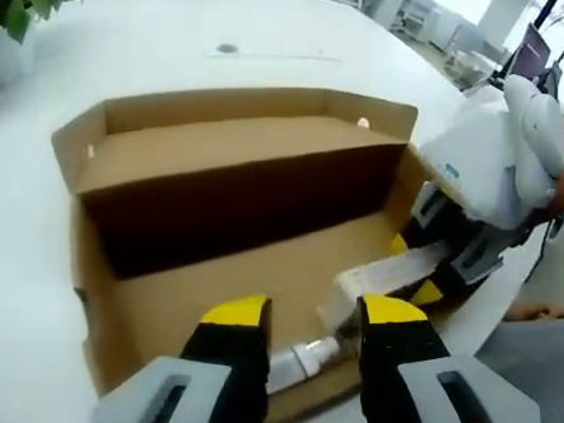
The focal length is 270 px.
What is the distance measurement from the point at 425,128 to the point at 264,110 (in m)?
0.32

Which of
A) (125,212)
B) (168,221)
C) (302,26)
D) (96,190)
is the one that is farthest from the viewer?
(302,26)

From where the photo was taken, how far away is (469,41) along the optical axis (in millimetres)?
2961

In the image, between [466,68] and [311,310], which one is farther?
[466,68]

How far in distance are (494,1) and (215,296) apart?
5.27 meters

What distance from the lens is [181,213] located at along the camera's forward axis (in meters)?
0.19

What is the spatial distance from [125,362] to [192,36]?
1.778 feet

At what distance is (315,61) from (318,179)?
0.37 metres

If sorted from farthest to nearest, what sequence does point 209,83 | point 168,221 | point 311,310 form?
1. point 209,83
2. point 311,310
3. point 168,221

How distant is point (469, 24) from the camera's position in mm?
2826

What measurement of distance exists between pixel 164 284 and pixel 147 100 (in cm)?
19.3

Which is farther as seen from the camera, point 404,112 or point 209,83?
point 209,83

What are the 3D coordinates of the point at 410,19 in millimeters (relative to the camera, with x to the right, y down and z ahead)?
(2052, -3122, 3198)

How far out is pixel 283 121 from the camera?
1.008 feet

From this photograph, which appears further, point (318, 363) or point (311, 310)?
point (311, 310)

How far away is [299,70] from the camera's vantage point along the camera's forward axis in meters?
0.44

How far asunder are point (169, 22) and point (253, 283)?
58.1 centimetres

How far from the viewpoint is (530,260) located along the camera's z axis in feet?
1.03

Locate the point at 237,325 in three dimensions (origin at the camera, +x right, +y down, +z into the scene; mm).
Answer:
(-17, 41, 90)

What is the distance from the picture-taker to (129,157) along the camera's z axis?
186 mm

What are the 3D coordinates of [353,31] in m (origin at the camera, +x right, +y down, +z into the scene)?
(0.209, -0.555, 0.673)

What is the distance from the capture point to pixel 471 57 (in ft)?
5.44

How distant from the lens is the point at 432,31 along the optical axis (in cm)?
331.2
